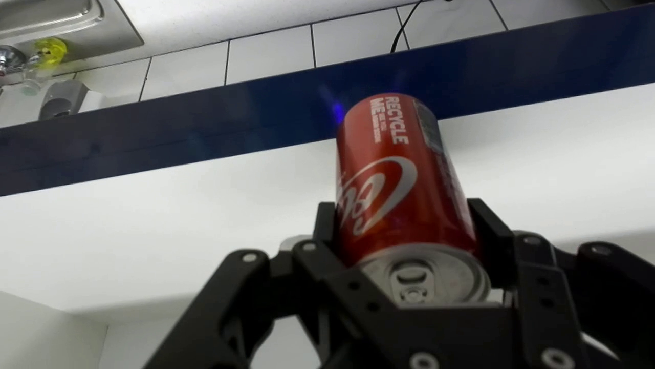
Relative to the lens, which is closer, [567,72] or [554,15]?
[567,72]

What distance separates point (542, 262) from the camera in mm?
111

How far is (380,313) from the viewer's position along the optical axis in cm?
8.5

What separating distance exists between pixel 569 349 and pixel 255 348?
0.082m

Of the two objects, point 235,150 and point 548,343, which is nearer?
point 548,343

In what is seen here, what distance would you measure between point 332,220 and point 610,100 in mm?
212

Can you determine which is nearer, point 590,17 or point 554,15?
point 590,17

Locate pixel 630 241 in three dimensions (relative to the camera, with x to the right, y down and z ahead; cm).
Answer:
(34.3, 6.5, 43.0)

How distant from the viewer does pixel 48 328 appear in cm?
44.5

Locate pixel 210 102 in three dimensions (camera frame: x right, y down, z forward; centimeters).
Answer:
(-9.1, -6.3, 28.7)

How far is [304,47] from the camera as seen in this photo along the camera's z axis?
832 mm

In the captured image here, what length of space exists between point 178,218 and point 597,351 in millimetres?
291

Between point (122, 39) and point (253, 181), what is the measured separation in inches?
32.61

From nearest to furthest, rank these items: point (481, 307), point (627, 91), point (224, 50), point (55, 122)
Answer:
point (481, 307)
point (627, 91)
point (55, 122)
point (224, 50)

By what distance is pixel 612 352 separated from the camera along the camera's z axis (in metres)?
0.108

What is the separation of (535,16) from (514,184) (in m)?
0.616

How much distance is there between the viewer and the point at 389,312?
0.085 metres

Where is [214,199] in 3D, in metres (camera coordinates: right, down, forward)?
(-0.089, 0.011, 0.289)

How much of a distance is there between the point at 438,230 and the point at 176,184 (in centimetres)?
20.7

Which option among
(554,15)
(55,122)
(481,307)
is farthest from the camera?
(554,15)

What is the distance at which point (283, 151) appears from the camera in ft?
0.822

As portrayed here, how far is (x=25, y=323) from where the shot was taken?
0.419m

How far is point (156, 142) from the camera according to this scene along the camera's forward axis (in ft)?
0.891
